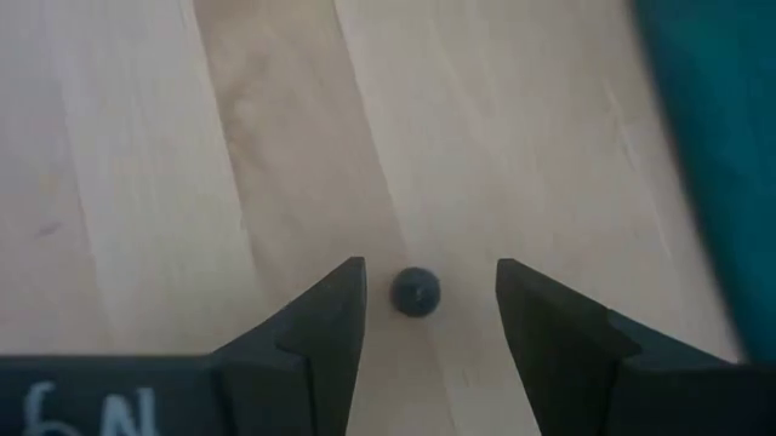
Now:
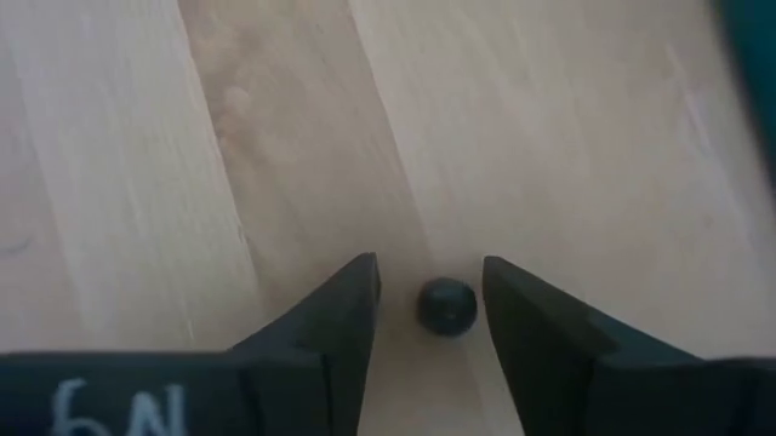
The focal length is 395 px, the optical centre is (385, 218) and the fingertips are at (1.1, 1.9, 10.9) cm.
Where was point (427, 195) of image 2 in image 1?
[404, 201]
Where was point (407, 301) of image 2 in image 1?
[383, 288]
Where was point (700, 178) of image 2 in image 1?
[630, 194]
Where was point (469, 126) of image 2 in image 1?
[441, 146]
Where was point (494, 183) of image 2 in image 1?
[459, 193]
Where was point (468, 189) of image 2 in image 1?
[438, 197]
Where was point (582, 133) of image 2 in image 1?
[534, 156]
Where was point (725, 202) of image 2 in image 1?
[649, 215]
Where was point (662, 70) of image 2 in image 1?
[601, 106]
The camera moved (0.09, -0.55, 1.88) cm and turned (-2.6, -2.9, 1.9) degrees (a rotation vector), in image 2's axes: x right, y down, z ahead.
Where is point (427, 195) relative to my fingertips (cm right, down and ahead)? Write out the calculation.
Match in image 1: (404, 201)
Lens distortion: small
Corrected for the turn = (404, 201) rotated by (2.6, 2.9, -1.9) degrees = (423, 182)
Parallax in y = 182 - 195 = -13 px
Pixels from centre = 182 - 218 = -36 px
Depth = (focal length * move down - pixels from centre * move ahead) / parallax = (395 * (-0.55) - (-36) * 1.88) / (-13) = (-217.25 - (-67.68)) / (-13) = -149.57 / (-13) = 11.5 cm
Right of the camera = (x - centre x) * depth / focal length = (427 - 385) * 11.5 / 395 = 1.2 cm
Down from the camera = (y - centre y) * depth / focal length = (195 - 218) * 11.5 / 395 = -0.7 cm
From the fingertips = (right, down, depth) - fingertips = (1.2, -0.7, 11.5) - (1.1, 1.9, 10.9) = (0.1, -2.6, 0.6) cm
Between the fingers? no
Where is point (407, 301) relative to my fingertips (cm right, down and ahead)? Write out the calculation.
Match in image 1: (383, 288)
Lens distortion: small
Corrected for the turn = (383, 288) rotated by (2.6, 2.9, -1.9) degrees = (405, 269)
Parallax in y = 269 - 301 = -32 px
Pixels from centre = 269 - 218 = 51 px
Depth = (focal length * move down - pixels from centre * move ahead) / parallax = (395 * (-0.55) - 51 * 1.88) / (-32) = (-217.25 - 95.88) / (-32) = -313.13 / (-32) = 9.8 cm
Right of the camera = (x - centre x) * depth / focal length = (407 - 385) * 9.8 / 395 = 0.5 cm
Down from the camera = (y - centre y) * depth / focal length = (301 - 218) * 9.8 / 395 = 2.1 cm
From the fingertips = (right, down, depth) - fingertips = (0.5, 2.1, 9.8) - (1.1, 1.9, 10.9) = (-0.6, 0.2, -1.1) cm
Between the fingers? yes
